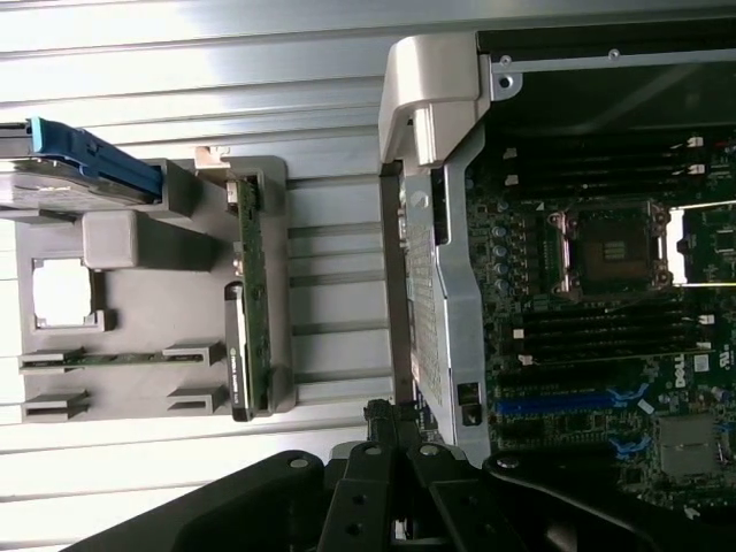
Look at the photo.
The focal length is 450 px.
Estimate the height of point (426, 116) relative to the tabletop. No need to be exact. 16 cm.
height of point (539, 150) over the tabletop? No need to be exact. 2 cm.
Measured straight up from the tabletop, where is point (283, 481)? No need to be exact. 28 cm.
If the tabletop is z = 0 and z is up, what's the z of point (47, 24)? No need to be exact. 0 cm.
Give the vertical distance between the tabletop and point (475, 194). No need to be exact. 2 cm.
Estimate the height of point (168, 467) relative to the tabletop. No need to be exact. 0 cm.
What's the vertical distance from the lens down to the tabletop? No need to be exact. 37 cm.
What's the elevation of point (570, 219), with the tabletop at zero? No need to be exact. 2 cm.
